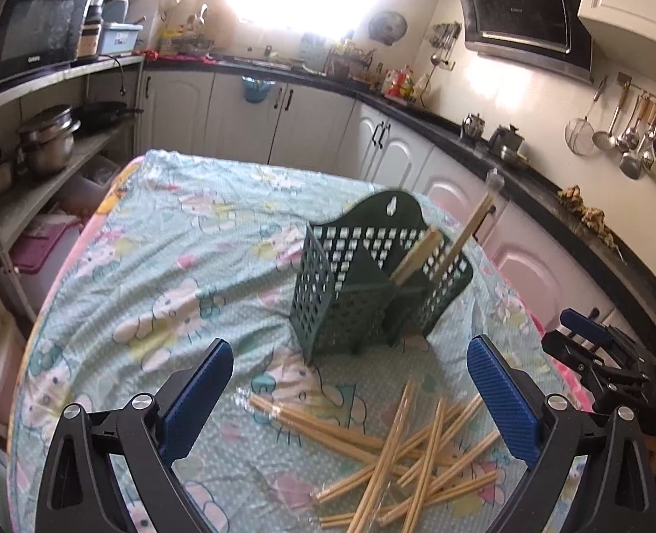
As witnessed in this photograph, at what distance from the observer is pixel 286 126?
1.511 m

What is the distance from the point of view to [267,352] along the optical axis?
27.7 cm

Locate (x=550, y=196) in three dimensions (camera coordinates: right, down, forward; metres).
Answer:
(0.782, -0.249, 0.773)

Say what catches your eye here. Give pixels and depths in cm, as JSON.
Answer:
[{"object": "tabletop", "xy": [169, 266], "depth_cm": 32.2}, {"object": "green caddy", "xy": [346, 303], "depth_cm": 24.0}]

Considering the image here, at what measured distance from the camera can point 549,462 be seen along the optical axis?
0.040 metres

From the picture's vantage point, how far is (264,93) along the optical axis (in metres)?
1.293

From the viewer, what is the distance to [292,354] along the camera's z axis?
0.287 metres

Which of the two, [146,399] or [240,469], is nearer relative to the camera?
[146,399]

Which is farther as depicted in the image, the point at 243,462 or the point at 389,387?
the point at 389,387

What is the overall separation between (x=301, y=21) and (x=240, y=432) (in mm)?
2286

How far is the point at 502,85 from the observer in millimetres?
1107

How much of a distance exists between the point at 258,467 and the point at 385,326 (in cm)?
20.0

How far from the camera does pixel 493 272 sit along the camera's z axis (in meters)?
0.536

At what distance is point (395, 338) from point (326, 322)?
0.389 ft

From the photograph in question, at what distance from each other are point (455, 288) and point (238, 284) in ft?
0.820

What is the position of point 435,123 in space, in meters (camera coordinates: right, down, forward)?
(0.494, -0.672, 1.159)

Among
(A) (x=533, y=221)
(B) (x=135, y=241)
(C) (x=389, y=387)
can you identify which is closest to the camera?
(C) (x=389, y=387)

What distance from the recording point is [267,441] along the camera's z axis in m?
0.209
